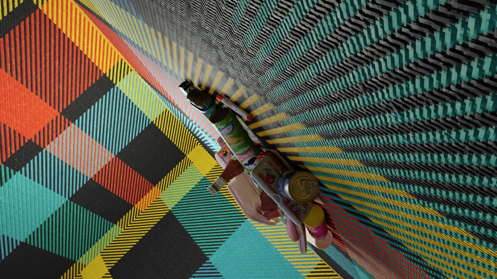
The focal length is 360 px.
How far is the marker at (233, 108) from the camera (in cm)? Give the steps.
Edge pixels: (216, 95), (252, 120)
True size across the line of sight ≈ 11.1 cm
Size in pixels = √((252 - 216)² + (120 - 95)²) = 44 px
Depth = focal length × true size / size in pixels = 360 × 11.1 / 44 = 90.8 cm
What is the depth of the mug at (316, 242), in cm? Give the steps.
Edge pixels: (306, 237), (333, 237)
True size across the line of sight ≈ 10.2 cm
Size in pixels = 333 - 306 = 27 px
Depth = focal length × true size / size in pixels = 360 × 10.2 / 27 = 136.0 cm
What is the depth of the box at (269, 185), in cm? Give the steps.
Edge pixels: (257, 162), (307, 216)
True size across the line of sight ≈ 20.1 cm
Size in pixels = √((307 - 257)² + (216 - 162)²) = 74 px
Depth = focal length × true size / size in pixels = 360 × 20.1 / 74 = 97.8 cm
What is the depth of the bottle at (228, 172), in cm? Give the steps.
Edge pixels: (238, 159), (213, 195)
True size across the line of sight ≈ 13.8 cm
Size in pixels = √((238 - 213)² + (195 - 159)²) = 44 px
Depth = focal length × true size / size in pixels = 360 × 13.8 / 44 = 112.9 cm
